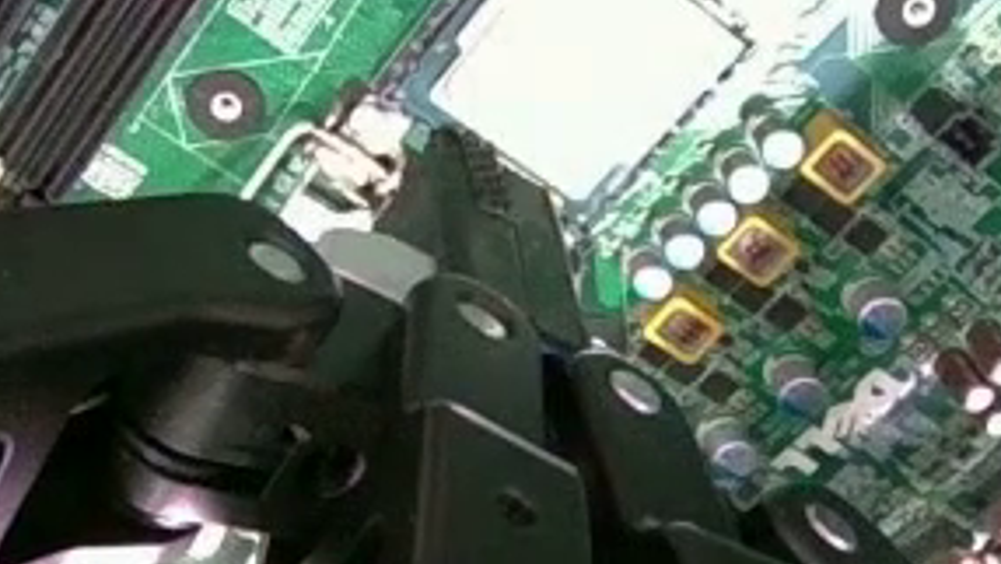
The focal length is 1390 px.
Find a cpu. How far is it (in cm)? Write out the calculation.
Pixel: (596, 47)
Endpoints: (489, 0), (672, 129)
Span in pixels = sqrt((672 - 489)**2 + (129 - 0)**2) = 224 px
True span ~ 3.5 cm
Depth = focal length * true span / span in pixels = 1390 * 3.5 / 224 = 21.7 cm
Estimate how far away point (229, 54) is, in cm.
21.4
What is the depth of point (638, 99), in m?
0.211
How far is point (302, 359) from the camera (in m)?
0.116
